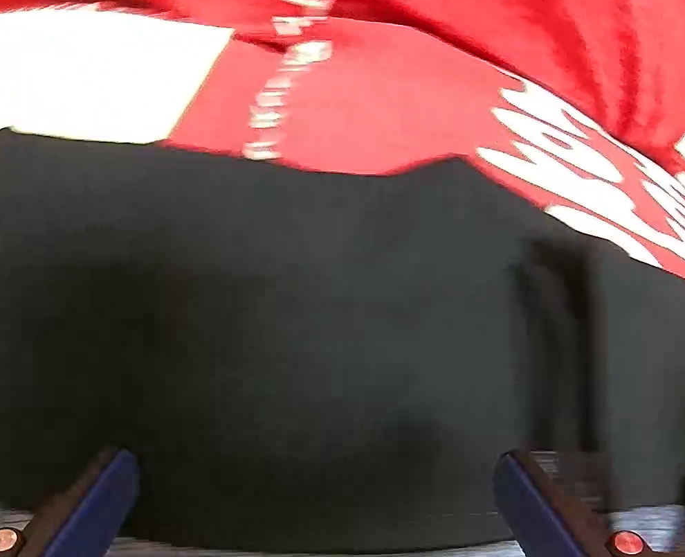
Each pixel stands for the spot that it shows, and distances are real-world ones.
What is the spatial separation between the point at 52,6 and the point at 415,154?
14.92 inches

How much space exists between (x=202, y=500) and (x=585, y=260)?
0.176 metres

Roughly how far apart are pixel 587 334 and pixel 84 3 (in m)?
0.477

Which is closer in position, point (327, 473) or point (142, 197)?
point (327, 473)

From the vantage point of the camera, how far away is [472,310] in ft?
0.568

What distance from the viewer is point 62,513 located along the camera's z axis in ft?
0.213

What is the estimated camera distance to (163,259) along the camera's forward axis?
15.3cm

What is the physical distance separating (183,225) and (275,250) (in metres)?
0.039

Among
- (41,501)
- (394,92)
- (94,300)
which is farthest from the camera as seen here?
(394,92)

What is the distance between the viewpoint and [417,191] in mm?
197

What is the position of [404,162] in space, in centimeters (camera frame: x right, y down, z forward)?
(3.9, -7.2, 25.7)

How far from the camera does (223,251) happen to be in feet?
0.529

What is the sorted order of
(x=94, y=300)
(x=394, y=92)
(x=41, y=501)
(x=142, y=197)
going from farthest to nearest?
(x=394, y=92) > (x=142, y=197) > (x=94, y=300) > (x=41, y=501)

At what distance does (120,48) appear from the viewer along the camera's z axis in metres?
0.255

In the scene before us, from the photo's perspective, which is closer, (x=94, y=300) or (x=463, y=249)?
(x=94, y=300)

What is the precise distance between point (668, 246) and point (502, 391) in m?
0.280

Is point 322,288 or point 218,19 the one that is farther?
point 218,19

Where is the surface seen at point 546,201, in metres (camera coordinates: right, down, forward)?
(0.139, -0.054, 0.266)

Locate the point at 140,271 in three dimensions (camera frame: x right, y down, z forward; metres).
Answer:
(-0.075, -0.004, 0.148)

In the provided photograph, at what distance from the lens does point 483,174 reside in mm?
205

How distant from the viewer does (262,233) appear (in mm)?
170

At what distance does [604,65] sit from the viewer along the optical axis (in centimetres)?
34.8

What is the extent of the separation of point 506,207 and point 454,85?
0.195m
